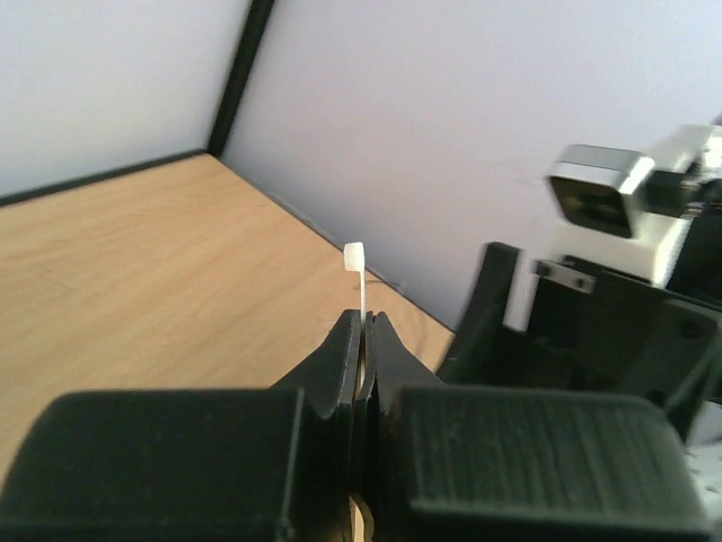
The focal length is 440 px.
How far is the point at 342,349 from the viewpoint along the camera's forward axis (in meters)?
0.104

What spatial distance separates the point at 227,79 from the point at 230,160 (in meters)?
0.152

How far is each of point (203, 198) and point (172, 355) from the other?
0.996ft

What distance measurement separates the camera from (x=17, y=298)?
43.3cm

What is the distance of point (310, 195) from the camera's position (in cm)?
82.1

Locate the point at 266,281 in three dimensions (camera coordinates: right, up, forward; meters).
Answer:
(-0.133, -0.013, 0.620)

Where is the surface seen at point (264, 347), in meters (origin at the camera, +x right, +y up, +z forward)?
(-0.117, -0.091, 0.534)

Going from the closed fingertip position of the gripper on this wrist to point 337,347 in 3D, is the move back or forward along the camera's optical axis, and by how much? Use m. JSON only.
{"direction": "back", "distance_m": 0.044}

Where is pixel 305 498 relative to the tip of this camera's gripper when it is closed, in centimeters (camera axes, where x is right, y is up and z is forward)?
(0.0, -0.6, -10.3)

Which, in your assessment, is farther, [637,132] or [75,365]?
[637,132]

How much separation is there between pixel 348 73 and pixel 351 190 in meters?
0.190

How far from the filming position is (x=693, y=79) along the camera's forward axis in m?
0.539

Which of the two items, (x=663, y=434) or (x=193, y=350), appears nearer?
(x=663, y=434)

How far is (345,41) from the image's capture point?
26.84 inches

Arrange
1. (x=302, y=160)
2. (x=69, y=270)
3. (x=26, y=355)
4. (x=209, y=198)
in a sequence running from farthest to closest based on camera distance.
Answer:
1. (x=302, y=160)
2. (x=209, y=198)
3. (x=69, y=270)
4. (x=26, y=355)

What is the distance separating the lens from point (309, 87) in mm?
735

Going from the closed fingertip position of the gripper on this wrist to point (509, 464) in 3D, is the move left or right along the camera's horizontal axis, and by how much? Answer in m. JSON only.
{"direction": "right", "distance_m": 0.017}

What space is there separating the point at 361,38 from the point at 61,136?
0.441 meters

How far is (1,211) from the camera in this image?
49.7 cm

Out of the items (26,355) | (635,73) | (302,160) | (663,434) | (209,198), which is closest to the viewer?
(663,434)

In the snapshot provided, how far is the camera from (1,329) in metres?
0.405

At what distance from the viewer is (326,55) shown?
703 millimetres

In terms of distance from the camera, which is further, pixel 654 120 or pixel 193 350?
pixel 654 120

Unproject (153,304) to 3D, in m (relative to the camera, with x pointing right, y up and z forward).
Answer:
(-0.238, -0.037, 0.505)

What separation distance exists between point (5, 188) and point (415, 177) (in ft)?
1.855

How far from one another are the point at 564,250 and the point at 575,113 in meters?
0.450

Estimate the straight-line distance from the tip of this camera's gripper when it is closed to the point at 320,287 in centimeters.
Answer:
52.1
